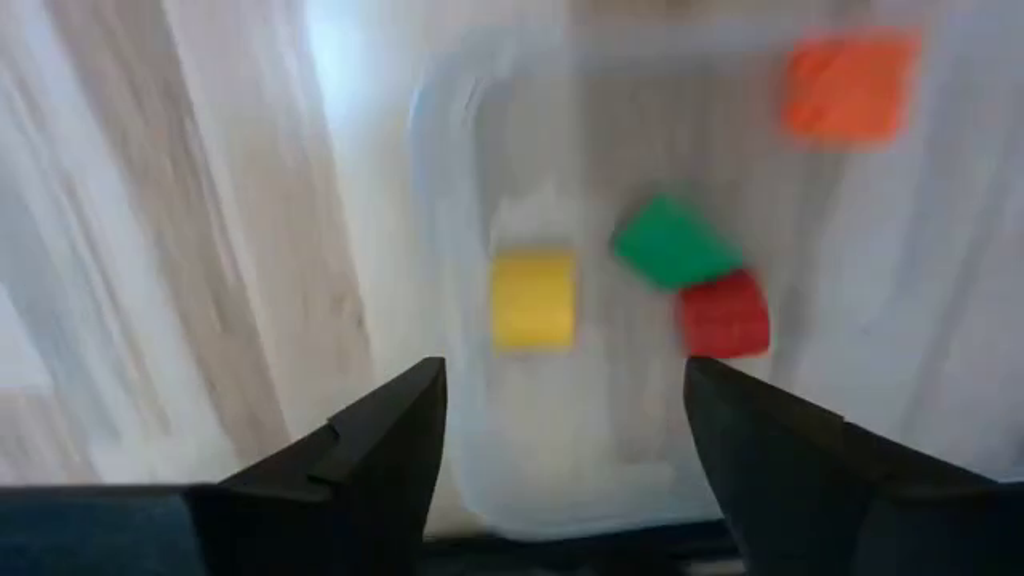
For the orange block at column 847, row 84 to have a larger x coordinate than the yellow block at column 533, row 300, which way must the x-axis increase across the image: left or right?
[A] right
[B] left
A

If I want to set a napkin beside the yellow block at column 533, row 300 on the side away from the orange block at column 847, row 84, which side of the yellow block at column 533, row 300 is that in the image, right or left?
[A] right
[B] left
B

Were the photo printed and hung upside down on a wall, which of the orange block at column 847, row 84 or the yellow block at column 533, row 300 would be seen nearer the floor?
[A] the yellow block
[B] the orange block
B

